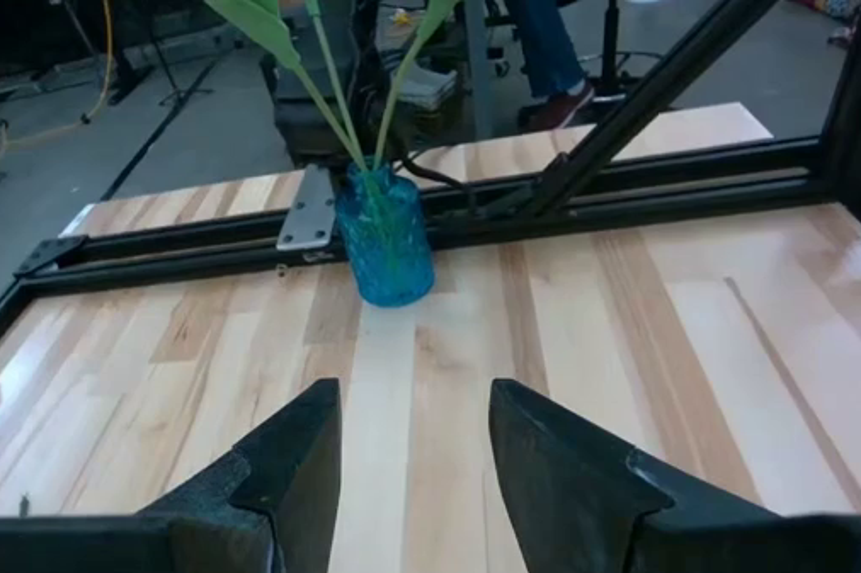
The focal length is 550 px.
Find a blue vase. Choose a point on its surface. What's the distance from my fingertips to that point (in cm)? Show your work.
Where the fingertips would meet: at (415, 408), depth ≈ 11.0 cm
Blue vase: at (380, 213), depth ≈ 39.7 cm
Ahead = object depth − fingertip depth = 39.7 − 11.0 = 28.7 cm
Right of the fingertips ≈ 0.1 cm
Down from the fingertips ≈ -9.0 cm
Straight-line distance = √(ahead² + right² + down²) = √(28.7² + 0.1² + (-9.0)²) = 30.1 cm
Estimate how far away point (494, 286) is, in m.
0.427
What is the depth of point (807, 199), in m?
0.413
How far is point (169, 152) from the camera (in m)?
3.120
